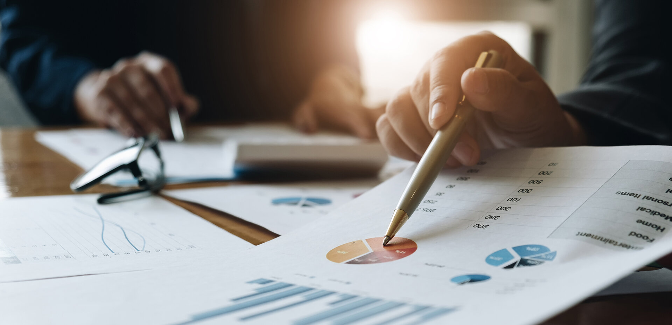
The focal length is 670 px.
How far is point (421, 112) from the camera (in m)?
0.49
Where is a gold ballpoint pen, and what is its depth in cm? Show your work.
Position in the image: (436, 155)
Edges: (384, 244), (495, 52)
Apparent size = √((495 − 384)² + (244 − 52)²) = 222 px
True size ≈ 13.8 cm
Distance = focal length × true size ÷ apparent size = 670 × 13.8 ÷ 222 = 41.6 cm
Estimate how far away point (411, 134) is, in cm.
49.6
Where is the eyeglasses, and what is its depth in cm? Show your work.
Position in the image: (130, 164)
Edges: (71, 189), (162, 159)
Apparent size = √((162 − 71)² + (189 − 159)²) = 96 px
True size ≈ 7.9 cm
Distance = focal length × true size ÷ apparent size = 670 × 7.9 ÷ 96 = 55.1 cm
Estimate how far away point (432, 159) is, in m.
0.42
